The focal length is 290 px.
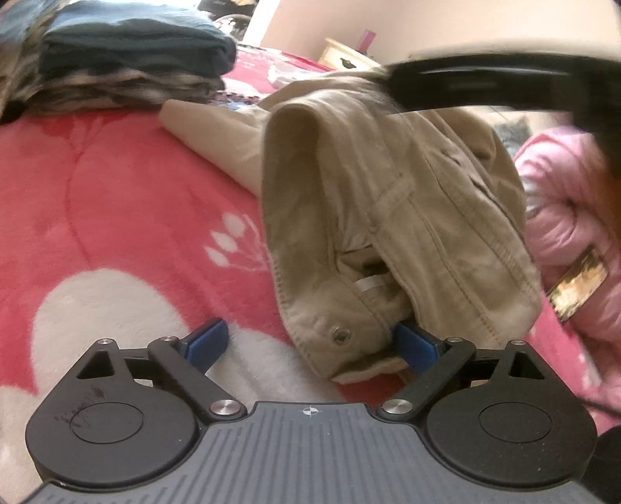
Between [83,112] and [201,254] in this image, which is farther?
[83,112]

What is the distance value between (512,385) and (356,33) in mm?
2056

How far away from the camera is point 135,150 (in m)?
0.209

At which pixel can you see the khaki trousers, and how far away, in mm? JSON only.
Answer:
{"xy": [373, 217], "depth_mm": 121}

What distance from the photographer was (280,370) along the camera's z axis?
147 millimetres

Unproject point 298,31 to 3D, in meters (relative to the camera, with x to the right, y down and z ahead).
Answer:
(-0.086, -1.370, 1.386)

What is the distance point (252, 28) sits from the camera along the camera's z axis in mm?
1396

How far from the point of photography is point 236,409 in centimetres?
6.2

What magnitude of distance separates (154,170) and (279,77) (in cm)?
40.2

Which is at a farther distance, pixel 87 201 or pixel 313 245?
pixel 87 201

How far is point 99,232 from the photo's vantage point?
0.485ft

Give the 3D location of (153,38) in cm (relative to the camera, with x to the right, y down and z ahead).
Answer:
(-16.8, -22.9, 20.6)

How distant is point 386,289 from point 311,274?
0.034 metres

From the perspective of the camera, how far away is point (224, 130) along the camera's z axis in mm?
233

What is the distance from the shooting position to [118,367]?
0.071m

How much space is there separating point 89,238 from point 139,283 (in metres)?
0.049

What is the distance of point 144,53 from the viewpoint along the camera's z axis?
0.211 metres

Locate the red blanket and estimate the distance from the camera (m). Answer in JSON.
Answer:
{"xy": [117, 202], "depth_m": 0.168}

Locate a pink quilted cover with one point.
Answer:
(571, 217)

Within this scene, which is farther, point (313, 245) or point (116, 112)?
point (116, 112)
